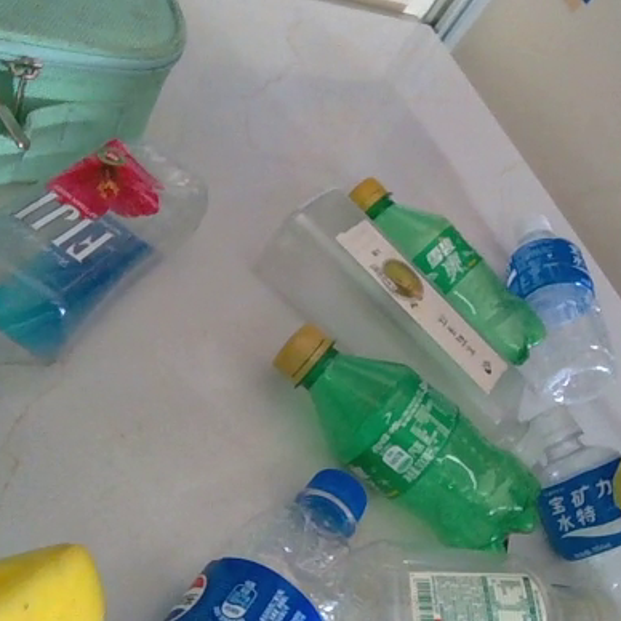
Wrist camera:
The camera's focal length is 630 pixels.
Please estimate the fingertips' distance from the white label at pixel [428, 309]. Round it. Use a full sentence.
The white label at pixel [428, 309] sits 27 cm from the gripper's fingertips.
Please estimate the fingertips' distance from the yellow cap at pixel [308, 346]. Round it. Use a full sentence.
The yellow cap at pixel [308, 346] sits 23 cm from the gripper's fingertips.
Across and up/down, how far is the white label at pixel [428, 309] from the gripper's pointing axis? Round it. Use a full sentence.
The in-plane displacement from the gripper axis to the white label at pixel [428, 309] amounts to 1 cm to the right and 7 cm down.
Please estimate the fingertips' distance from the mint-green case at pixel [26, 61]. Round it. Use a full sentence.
The mint-green case at pixel [26, 61] sits 27 cm from the gripper's fingertips.
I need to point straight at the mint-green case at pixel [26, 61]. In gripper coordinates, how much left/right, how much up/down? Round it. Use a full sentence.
Aligning the claw with the mint-green case at pixel [26, 61] in the gripper's frame takes 16 cm to the left and 6 cm up.
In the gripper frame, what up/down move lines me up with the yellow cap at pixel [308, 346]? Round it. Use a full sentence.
For the arm to point straight at the yellow cap at pixel [308, 346], its up/down shift in the tool frame is 7 cm down.
